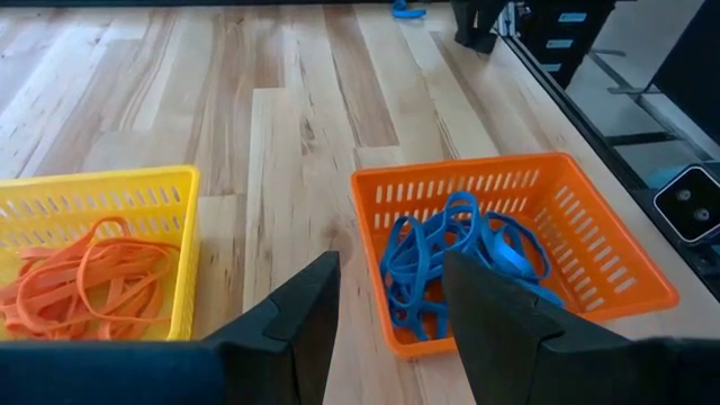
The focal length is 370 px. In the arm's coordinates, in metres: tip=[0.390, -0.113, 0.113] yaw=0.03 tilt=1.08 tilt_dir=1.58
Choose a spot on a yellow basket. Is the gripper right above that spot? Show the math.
Yellow basket: pixel (53, 206)
Going straight down, the gripper lands at: (371, 387)
Error right in the image ≈ -0.194 m
Error up in the image ≈ 0.086 m
Image right, in the arm's axes = (cos(yaw), sin(yaw)) = (cos(0.03), sin(0.03)) = (1.000, 0.030)
Image up, in the arm's axes = (-sin(yaw), cos(yaw)) = (-0.030, 1.000)
Move = error right × image right + error up × image up = -0.194 × (1.000, 0.030) + 0.086 × (-0.030, 1.000) = (-0.197, 0.080) m
New position = tip + move = (0.390, -0.113) + (-0.197, 0.080) = (0.193, -0.033) m
Length of the move = √((-0.197)² + 0.080²) = 0.213 m
Lined up (within 0.02 m)? 0.213 ≥ 0.02, so no
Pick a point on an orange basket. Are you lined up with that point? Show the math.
Orange basket: pixel (533, 187)
Going straight down, the gripper lands at: (371, 387)
Error right in the image ≈ 0.115 m
Error up in the image ≈ 0.124 m
Image right, in the arm's axes = (cos(yaw), sin(yaw)) = (cos(0.03), sin(0.03)) = (1.000, 0.030)
Image up, in the arm's axes = (-sin(yaw), cos(yaw)) = (-0.030, 1.000)
Move = error right × image right + error up × image up = 0.115 × (1.000, 0.030) + 0.124 × (-0.030, 1.000) = (0.111, 0.127) m
New position = tip + move = (0.390, -0.113) + (0.111, 0.127) = (0.501, 0.014) m
Length of the move = √(0.111² + 0.127²) = 0.169 m
Lined up (within 0.02 m)? 0.169 ≥ 0.02, so no
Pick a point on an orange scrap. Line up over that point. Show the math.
Orange scrap: pixel (110, 269)
Going straight down, the gripper lands at: (371, 387)
Error right in the image ≈ -0.155 m
Error up in the image ≈ 0.056 m
Image right, in the arm's axes = (cos(yaw), sin(yaw)) = (cos(0.03), sin(0.03)) = (1.000, 0.030)
Image up, in the arm's axes = (-sin(yaw), cos(yaw)) = (-0.030, 1.000)
Move = error right × image right + error up × image up = -0.155 × (1.000, 0.030) + 0.056 × (-0.030, 1.000) = (-0.157, 0.051) m
New position = tip + move = (0.390, -0.113) + (-0.157, 0.051) = (0.233, -0.062) m
Length of the move = √((-0.157)² + 0.051²) = 0.165 m
Lined up already (within 0.02 m)? 0.165 ≥ 0.02, so no
